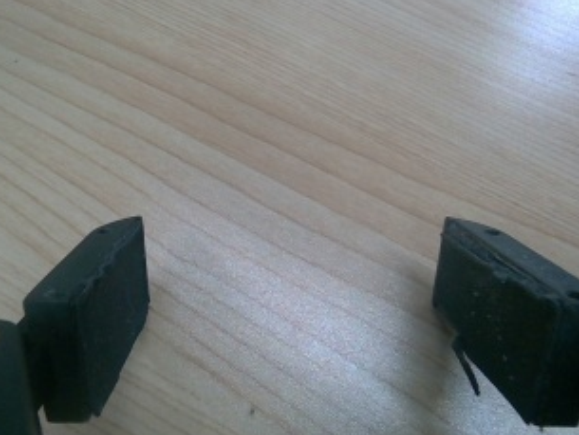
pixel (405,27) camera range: 162 millimeters
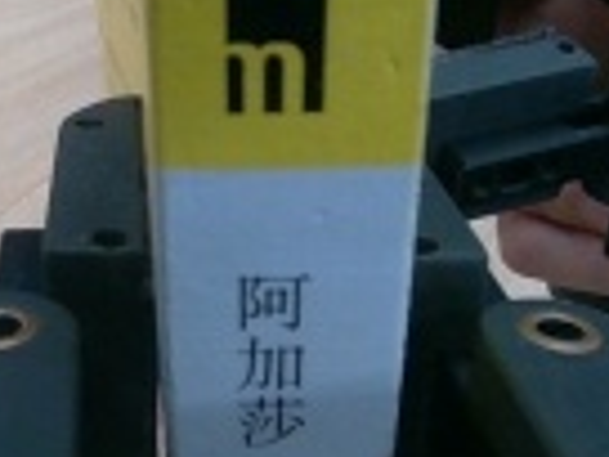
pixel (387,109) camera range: 63 millimeters
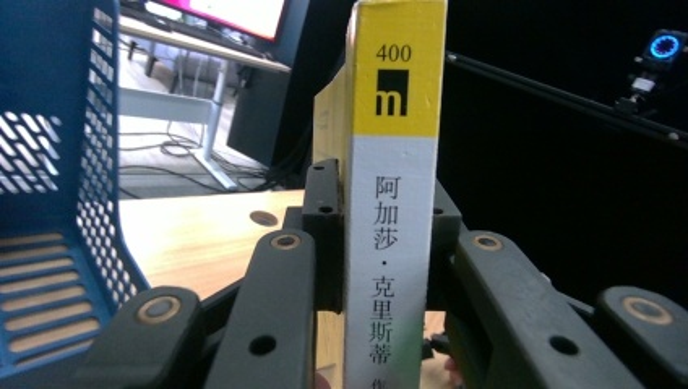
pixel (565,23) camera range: 1098 millimeters
